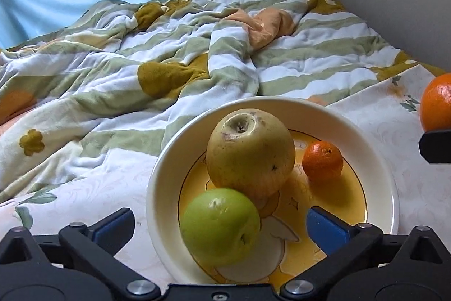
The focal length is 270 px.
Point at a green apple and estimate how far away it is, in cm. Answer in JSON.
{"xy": [220, 227], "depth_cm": 15.4}
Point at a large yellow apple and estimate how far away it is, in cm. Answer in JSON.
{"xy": [251, 153], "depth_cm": 17.6}
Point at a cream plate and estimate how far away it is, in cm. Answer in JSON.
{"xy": [292, 106], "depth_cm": 24.0}
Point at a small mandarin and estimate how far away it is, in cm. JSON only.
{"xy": [322, 162], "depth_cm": 19.9}
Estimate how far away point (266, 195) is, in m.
0.184
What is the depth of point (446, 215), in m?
0.183
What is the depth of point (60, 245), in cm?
8.2
